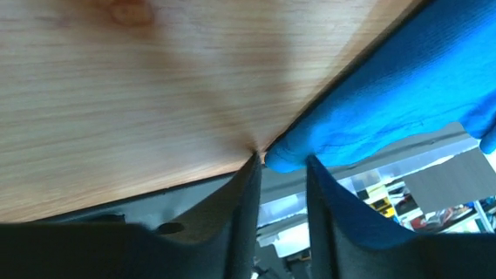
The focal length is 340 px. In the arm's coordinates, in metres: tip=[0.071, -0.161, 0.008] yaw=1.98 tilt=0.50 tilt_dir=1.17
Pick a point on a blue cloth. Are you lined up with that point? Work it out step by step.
Blue cloth: pixel (486, 17)
Going straight down, the gripper lands at: (282, 159)
Gap right in the image: about 0.044 m
Gap up in the image: about 0.088 m
Image right, in the arm's axes = (cos(yaw), sin(yaw)) = (cos(1.98), sin(1.98)) = (-0.398, 0.917)
Image up, in the arm's axes = (-sin(yaw), cos(yaw)) = (-0.917, -0.398)
Move = gap right * image right + gap up * image up = 0.044 * (-0.398, 0.917) + 0.088 * (-0.917, -0.398) = (-0.098, 0.005) m
Goal = tip + move = (0.071, -0.161) + (-0.098, 0.005) = (-0.027, -0.156) m
Distance to move = sqrt((-0.098)^2 + 0.005^2) = 0.098 m
Lined up (within 0.02 m)? 0.098 >= 0.02, so no
